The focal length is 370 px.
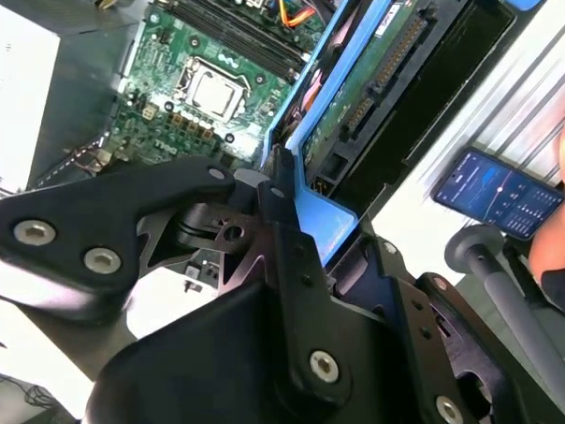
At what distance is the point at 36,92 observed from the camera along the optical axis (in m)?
0.265

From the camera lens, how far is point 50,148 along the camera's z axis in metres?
0.315

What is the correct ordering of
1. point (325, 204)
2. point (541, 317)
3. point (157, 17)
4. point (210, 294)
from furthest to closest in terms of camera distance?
point (541, 317), point (157, 17), point (210, 294), point (325, 204)

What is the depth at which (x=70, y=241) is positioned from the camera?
0.228ft

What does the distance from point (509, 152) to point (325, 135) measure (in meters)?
0.399

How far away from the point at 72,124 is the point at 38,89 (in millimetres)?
74

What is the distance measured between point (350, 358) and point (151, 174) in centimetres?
6.6

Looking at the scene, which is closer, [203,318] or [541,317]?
[203,318]

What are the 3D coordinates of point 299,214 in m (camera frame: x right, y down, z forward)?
(0.006, 0.001, 0.134)

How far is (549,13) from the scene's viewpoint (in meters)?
0.370

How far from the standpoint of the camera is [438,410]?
68 millimetres

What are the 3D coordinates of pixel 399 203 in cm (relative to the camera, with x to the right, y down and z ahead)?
(15.4, -1.1, 48.3)

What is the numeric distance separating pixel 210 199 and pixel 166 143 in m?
0.353

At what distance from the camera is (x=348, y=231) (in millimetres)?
135

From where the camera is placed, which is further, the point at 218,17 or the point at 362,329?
the point at 218,17

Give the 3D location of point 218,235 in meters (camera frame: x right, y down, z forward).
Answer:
(-0.019, 0.007, 0.109)

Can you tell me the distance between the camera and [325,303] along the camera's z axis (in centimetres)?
8.0

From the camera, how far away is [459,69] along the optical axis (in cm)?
12.0

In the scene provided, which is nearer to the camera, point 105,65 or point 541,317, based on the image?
point 105,65

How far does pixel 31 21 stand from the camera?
9.55 inches

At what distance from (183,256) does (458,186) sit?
42.8cm

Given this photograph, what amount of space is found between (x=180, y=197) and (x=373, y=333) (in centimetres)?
5.9

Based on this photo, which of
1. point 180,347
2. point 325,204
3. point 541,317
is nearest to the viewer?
point 180,347
